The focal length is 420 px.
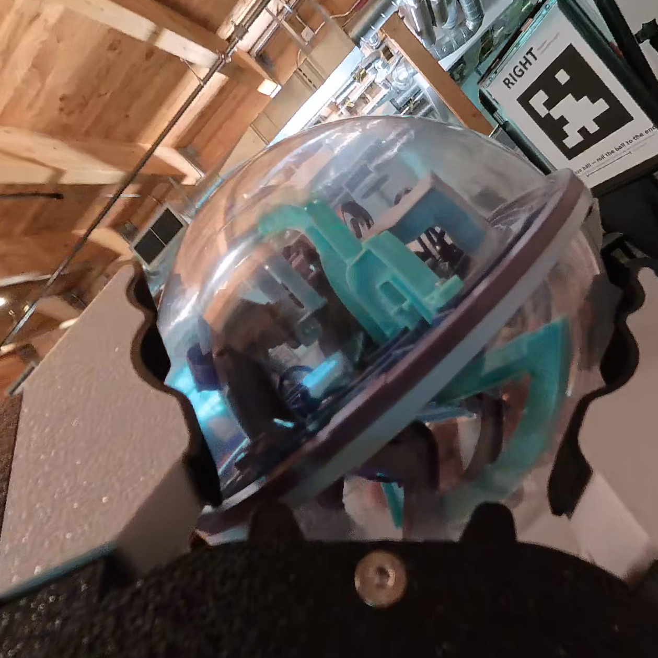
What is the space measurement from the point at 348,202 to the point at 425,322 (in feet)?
0.138

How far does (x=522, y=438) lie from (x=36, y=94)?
382.1cm

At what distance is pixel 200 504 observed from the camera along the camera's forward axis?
0.078m

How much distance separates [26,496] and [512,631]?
69 millimetres

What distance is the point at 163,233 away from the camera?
426.1 centimetres

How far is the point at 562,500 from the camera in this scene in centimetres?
7.1

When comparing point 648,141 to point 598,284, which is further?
point 648,141

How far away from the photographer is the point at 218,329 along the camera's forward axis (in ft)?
0.385

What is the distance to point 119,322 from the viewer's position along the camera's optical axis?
0.342ft

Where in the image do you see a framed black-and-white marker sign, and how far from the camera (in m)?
[578,108], 0.614 m

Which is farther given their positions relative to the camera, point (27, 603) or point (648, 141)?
point (648, 141)

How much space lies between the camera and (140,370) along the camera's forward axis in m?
0.091

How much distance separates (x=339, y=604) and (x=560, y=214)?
3.42 inches

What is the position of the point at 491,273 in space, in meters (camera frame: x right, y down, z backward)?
(0.036, -0.013, -0.088)

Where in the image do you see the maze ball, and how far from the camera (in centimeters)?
(371, 309), 10.0 centimeters

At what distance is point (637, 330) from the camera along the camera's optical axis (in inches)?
3.43

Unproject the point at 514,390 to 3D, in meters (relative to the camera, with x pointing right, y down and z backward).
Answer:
(0.047, 0.015, -0.102)

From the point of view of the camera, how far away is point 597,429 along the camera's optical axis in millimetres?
69
